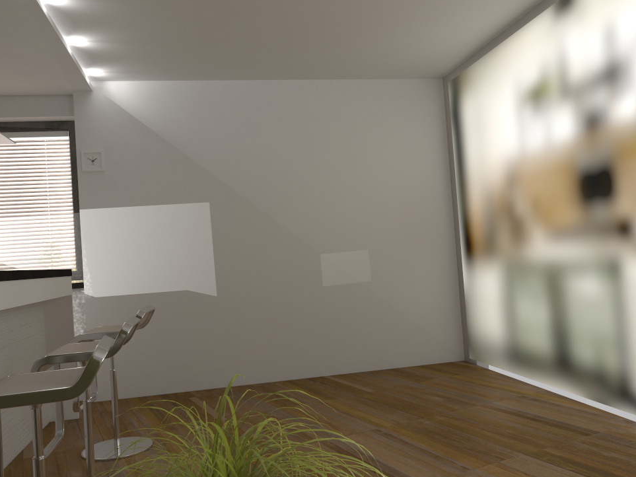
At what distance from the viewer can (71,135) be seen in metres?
5.29

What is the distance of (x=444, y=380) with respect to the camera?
4.86 m

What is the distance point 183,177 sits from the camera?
5.21 m

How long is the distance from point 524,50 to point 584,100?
81 cm

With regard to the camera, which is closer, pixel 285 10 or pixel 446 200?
pixel 285 10

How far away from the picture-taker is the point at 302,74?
5302 mm

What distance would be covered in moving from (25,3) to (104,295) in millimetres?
2480

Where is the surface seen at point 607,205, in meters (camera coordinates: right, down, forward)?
(1.74, -0.20, 3.51)

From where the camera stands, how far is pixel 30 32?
149 inches

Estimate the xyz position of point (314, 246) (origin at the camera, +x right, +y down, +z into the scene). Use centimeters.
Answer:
(-3, 7, 541)

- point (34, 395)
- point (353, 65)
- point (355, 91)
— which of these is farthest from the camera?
point (355, 91)

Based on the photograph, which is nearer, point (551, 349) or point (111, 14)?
point (111, 14)

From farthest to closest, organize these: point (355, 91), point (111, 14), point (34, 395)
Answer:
point (355, 91)
point (111, 14)
point (34, 395)

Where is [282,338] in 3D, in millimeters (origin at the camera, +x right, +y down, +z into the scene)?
(-317, 907, 5312)

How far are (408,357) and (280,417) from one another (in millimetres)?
1858

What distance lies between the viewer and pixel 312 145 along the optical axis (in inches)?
214

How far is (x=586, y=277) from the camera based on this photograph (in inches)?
147

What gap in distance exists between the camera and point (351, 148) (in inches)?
217

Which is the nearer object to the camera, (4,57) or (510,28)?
(4,57)

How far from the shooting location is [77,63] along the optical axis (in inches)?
176

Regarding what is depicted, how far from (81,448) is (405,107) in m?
4.00

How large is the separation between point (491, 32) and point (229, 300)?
3.12 meters

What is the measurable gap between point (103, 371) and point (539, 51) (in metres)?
4.27
